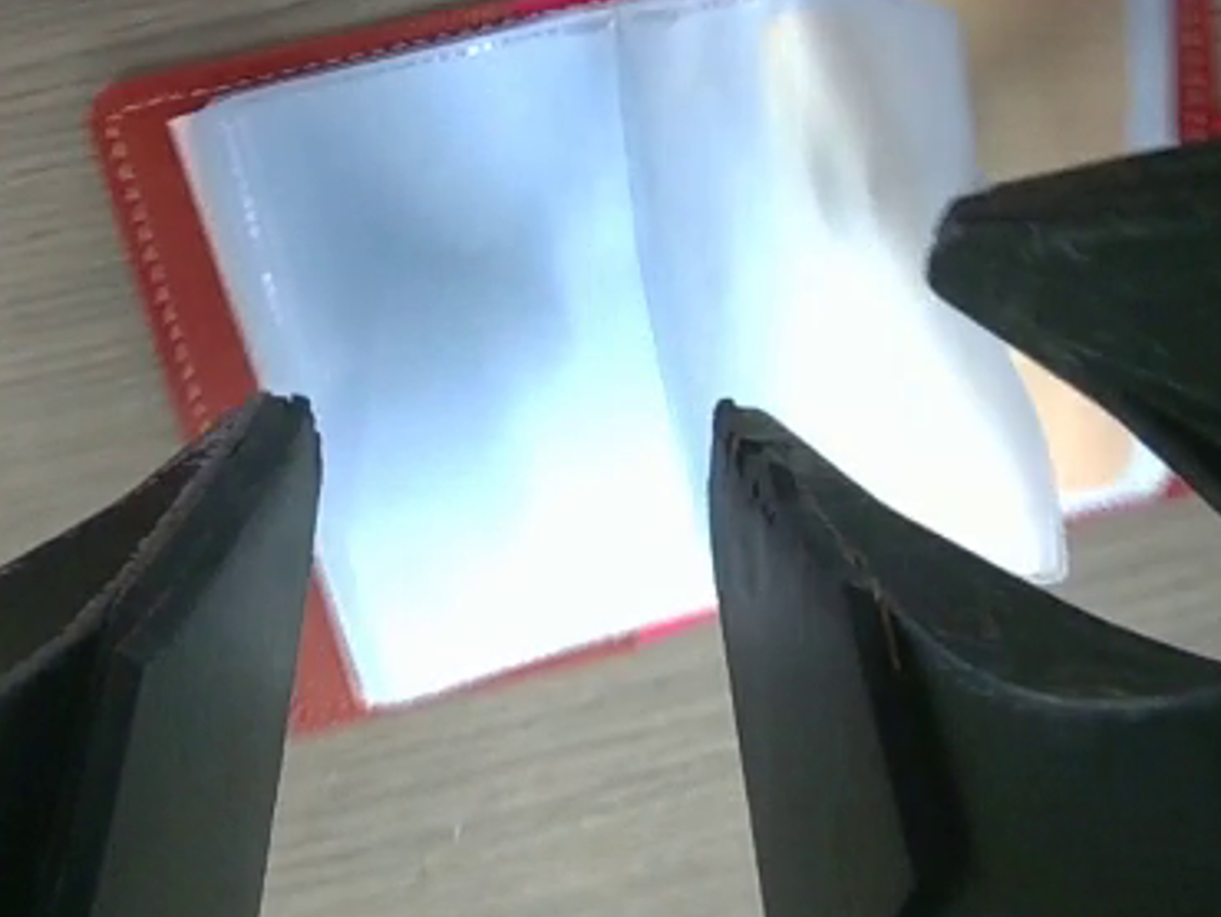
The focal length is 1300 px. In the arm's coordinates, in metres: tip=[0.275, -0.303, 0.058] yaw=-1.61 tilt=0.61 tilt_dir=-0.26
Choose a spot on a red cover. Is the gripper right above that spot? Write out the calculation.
Red cover: at (143, 166)
Where the gripper would land: (467, 325)
Offset right in the picture ≈ -0.044 m
Offset up in the picture ≈ 0.025 m
Picture right, in the arm's axes = (cos(yaw), sin(yaw)) = (cos(-1.61), sin(-1.61)) = (-0.039, -0.999)
Picture up, in the arm's axes = (-sin(yaw), cos(yaw)) = (0.999, -0.039)
Move = offset right × picture right + offset up × picture up = -0.044 × (-0.039, -0.999) + 0.025 × (0.999, -0.039) = (0.027, 0.043) m
Target = tip + move = (0.275, -0.303) + (0.027, 0.043) = (0.302, -0.260) m
Length of the move = √(0.027² + 0.043²) = 0.051 m
Lined up (within 0.02 m)? 0.051 ≥ 0.02, so no
